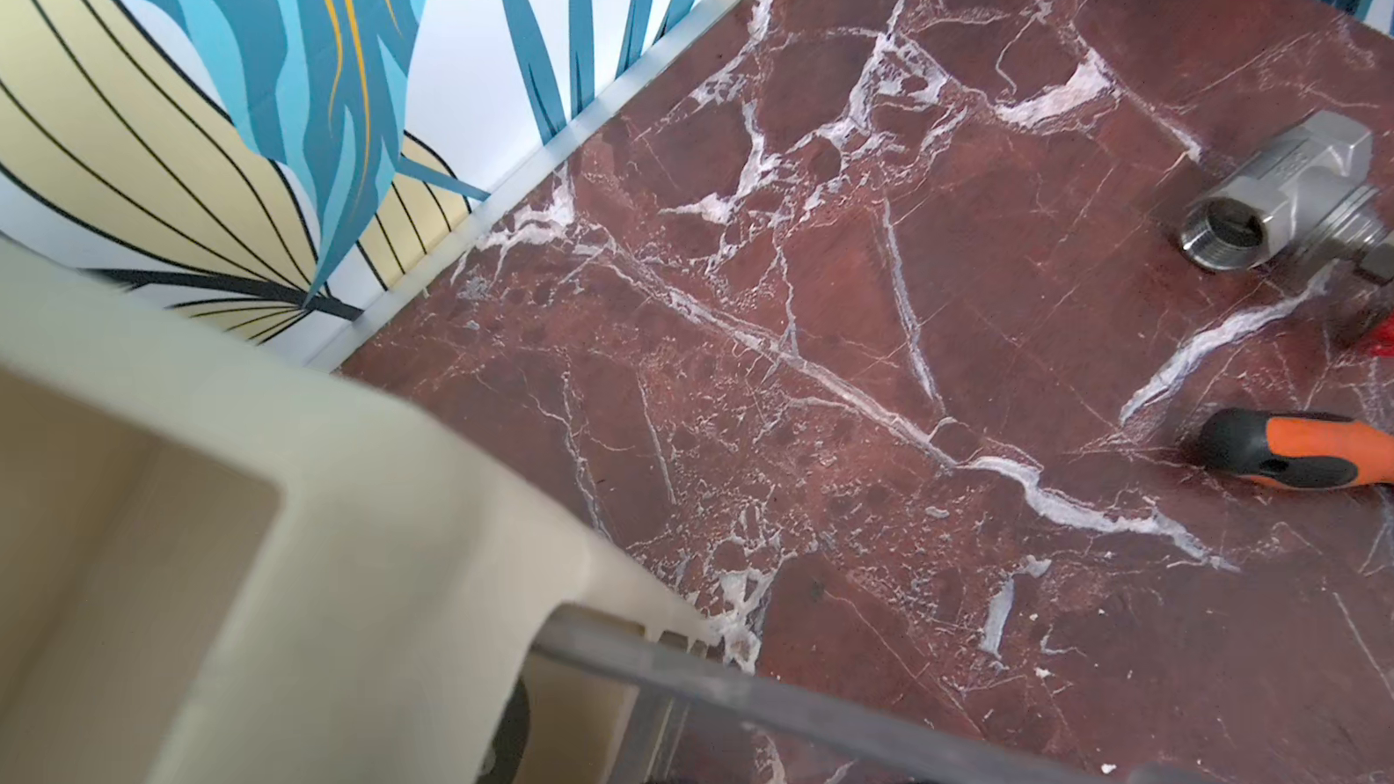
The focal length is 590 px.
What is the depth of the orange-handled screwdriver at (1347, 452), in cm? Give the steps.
Actual size ≈ 2.5 cm
Edges: (1344, 487), (1350, 421)
Size in pixels = √((1350 - 1344)² + (487 - 421)²) = 66 px
Depth = focal length × actual size / size in pixels = 590 × 2.5 / 66 = 22.3 cm
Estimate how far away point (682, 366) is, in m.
0.322
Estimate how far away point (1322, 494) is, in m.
0.259
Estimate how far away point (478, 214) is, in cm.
39.5
